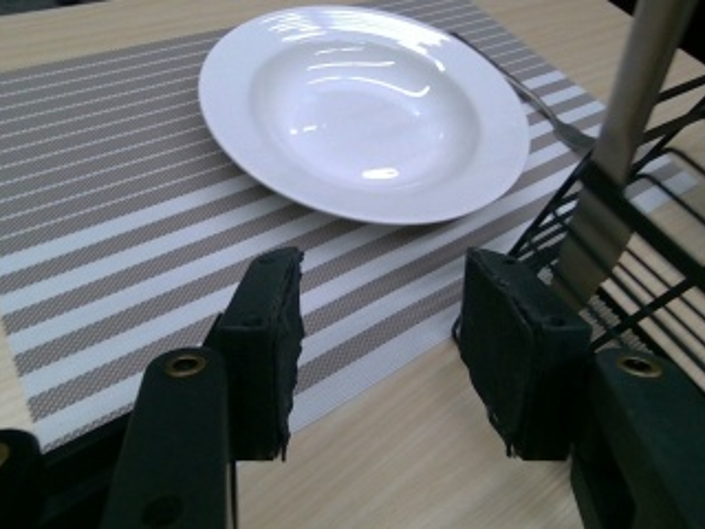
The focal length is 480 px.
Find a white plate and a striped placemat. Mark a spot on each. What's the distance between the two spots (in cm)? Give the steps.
White plate: pixel (364, 115), depth ≈ 33.5 cm
Striped placemat: pixel (124, 221), depth ≈ 26.2 cm
Offset in the image plane ≈ 15.7 cm
Depth offset = 33.5 − 26.2 = 7.3 cm
Distance = √(offset in the image plane² + depth offset²) = √(15.7² + 7.3²) = 17.3 cm
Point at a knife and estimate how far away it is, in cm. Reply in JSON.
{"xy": [666, 20], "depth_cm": 10.7}
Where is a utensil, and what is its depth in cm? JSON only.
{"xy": [578, 139], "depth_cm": 36.6}
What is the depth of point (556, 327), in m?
0.071
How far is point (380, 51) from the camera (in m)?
0.356
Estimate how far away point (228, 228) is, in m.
0.271
